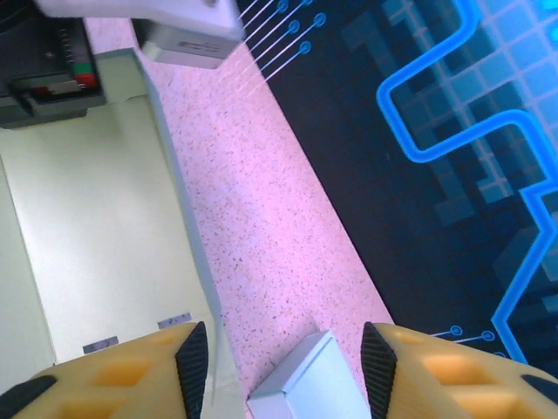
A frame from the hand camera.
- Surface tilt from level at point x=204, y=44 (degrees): 80 deg
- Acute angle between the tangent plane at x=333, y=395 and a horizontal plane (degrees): 1 deg
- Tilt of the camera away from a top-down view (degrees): 56 deg
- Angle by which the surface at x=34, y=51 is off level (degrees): 35 deg
